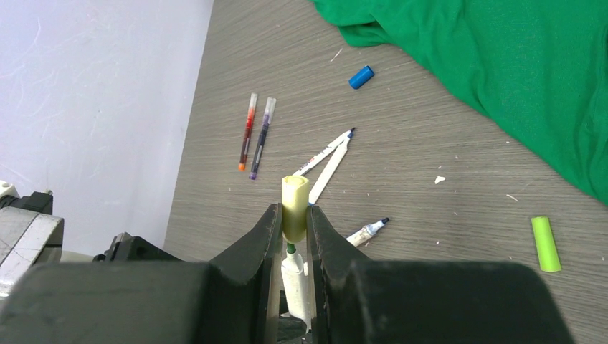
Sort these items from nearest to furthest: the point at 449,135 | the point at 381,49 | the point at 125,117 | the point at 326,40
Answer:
the point at 449,135
the point at 381,49
the point at 326,40
the point at 125,117

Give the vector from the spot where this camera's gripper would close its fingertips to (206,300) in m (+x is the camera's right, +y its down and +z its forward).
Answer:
(-0.009, -0.003, -0.111)

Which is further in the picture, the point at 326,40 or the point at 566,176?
the point at 326,40

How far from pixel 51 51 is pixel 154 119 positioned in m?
0.219

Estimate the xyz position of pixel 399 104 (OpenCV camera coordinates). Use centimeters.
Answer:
(11.6, -8.3, 36.2)

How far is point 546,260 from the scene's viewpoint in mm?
234

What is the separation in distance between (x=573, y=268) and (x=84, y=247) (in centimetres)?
76.6

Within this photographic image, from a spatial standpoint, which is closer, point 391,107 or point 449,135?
point 449,135

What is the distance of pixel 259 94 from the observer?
55.7 cm

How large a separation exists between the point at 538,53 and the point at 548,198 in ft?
0.406

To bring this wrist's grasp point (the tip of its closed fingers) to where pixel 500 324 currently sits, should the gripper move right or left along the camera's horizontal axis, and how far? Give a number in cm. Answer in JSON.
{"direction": "right", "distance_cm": 2.2}

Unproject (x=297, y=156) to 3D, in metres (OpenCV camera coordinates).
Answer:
(-0.003, -0.029, 0.459)

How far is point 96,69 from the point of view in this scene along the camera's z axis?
0.642m

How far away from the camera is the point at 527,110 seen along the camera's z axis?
0.854 ft

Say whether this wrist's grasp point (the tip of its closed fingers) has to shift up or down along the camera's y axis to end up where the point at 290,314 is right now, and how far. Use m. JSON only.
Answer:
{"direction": "down", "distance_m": 0.075}

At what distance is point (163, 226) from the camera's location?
745 millimetres

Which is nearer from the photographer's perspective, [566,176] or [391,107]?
[566,176]

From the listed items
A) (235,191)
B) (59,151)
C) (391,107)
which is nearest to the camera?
(391,107)

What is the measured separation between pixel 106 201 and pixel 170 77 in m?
0.326

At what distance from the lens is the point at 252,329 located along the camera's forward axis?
0.060 m

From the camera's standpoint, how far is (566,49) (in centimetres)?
25.1

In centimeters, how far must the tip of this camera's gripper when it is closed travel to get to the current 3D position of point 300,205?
1.2

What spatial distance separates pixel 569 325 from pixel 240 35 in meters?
0.671

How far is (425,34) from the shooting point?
311mm

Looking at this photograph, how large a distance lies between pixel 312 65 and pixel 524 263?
36.9 cm

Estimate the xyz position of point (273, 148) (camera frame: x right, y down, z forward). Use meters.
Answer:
(-0.043, -0.044, 0.501)

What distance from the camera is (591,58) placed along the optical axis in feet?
0.791
